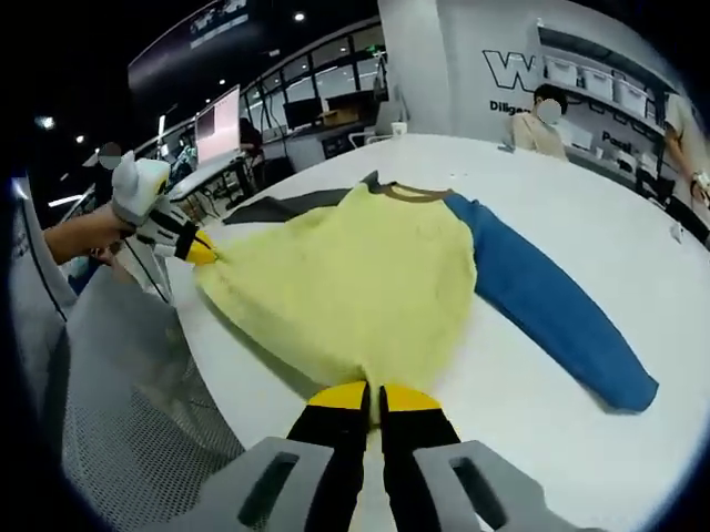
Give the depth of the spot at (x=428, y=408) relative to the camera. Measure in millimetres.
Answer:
The depth is 82 mm.
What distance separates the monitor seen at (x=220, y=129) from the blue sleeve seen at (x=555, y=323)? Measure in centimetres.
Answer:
Around 96.6 cm.
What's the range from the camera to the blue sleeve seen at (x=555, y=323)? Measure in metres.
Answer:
Roughly 0.177 m.
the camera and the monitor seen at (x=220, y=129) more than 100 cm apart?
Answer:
No
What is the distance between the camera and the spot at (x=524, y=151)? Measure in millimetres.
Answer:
Looks like 714 mm.
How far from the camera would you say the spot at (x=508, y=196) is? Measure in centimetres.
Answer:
Around 39.5 cm.
